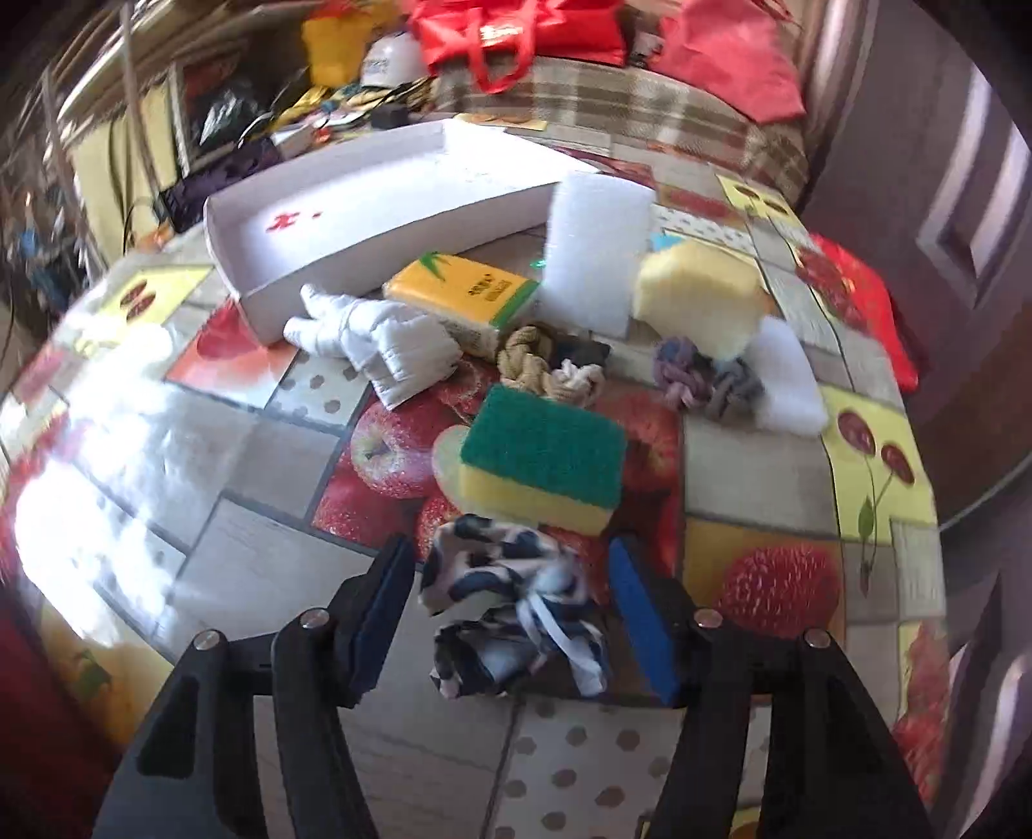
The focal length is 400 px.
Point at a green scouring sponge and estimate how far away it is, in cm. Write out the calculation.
Location: (542, 461)
Edge pixels: (465, 439), (620, 484)
Size in the image = √((620 − 465)² + (484 − 439)²) = 161 px
Actual size ≈ 5.5 cm
Depth = focal length × actual size ÷ size in the image = 400 × 5.5 ÷ 161 = 13.7 cm
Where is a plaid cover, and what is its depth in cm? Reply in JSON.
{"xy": [643, 106], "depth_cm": 48.9}
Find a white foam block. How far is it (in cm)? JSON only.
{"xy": [600, 217], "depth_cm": 16.5}
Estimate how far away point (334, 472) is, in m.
0.16
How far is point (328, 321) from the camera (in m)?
0.16
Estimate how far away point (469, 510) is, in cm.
15.6
